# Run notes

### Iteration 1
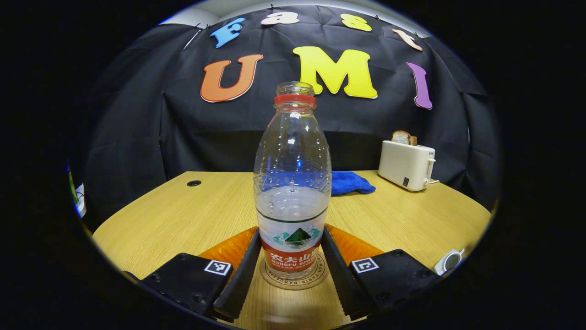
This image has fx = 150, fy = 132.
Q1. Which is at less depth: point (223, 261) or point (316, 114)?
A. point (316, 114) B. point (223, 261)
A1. B.

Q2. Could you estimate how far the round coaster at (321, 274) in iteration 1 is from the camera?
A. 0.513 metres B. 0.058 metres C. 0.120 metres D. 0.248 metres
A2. C.

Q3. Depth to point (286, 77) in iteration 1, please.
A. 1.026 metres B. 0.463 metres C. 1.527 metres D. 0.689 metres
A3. B.


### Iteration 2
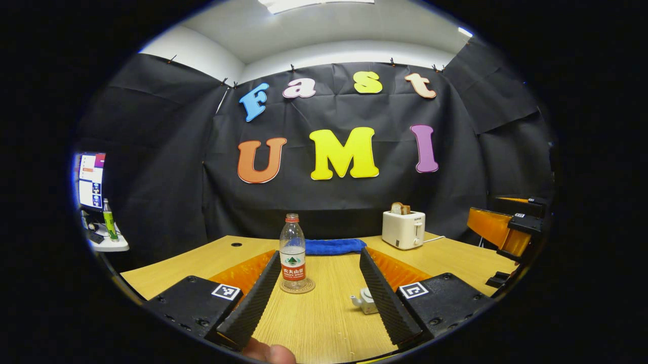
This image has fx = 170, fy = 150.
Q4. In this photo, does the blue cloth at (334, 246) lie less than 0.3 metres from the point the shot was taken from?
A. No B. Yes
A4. A.

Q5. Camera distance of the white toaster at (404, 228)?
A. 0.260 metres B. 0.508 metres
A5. B.

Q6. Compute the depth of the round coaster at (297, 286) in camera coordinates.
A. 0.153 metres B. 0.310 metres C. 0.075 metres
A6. B.

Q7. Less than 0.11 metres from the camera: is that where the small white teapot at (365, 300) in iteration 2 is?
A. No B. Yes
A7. A.

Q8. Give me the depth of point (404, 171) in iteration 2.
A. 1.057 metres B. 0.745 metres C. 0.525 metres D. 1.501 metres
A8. B.

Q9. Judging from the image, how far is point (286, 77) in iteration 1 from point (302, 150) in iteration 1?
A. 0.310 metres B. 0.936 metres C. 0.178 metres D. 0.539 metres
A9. D.

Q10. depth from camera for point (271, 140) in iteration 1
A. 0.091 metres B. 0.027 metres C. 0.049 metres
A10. A.

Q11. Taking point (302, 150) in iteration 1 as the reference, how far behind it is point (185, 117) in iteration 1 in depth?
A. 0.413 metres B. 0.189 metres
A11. A.

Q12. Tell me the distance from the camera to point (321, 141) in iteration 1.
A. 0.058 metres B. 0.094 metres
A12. B.

